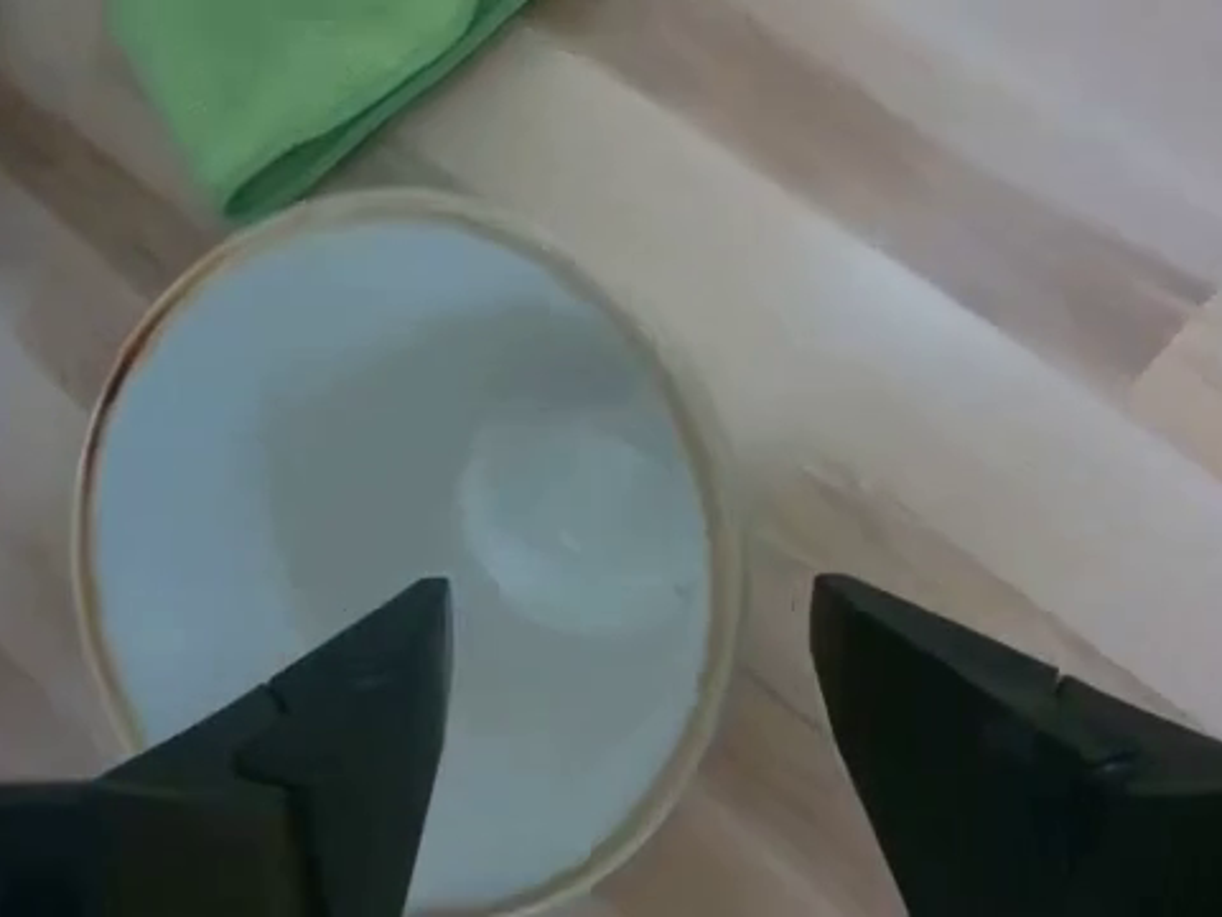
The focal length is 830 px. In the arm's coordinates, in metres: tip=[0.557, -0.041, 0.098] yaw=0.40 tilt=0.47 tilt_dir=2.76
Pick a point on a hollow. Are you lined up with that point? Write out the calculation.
Hollow: pixel (423, 533)
Spot straight below the gripper: (737, 524)
Gap right in the picture ~ -0.076 m
Gap up in the picture ~ -0.003 m
Picture right, in the arm's axes = (cos(yaw), sin(yaw)) = (cos(0.40), sin(0.40)) = (0.921, 0.389)
Picture up, in the arm's axes = (-sin(yaw), cos(yaw)) = (-0.389, 0.921)
Move = gap right * picture right + gap up * picture up = -0.076 * (0.921, 0.389) + (-0.003) * (-0.389, 0.921) = (-0.069, -0.032) m
Target = tip + move = (0.557, -0.041) + (-0.069, -0.032) = (0.488, -0.073) m
Distance to move = sqrt((-0.069)**2 + (-0.032)**2) = 0.076 m
Lined up (within 0.02 m)? 0.076 >= 0.02, so no
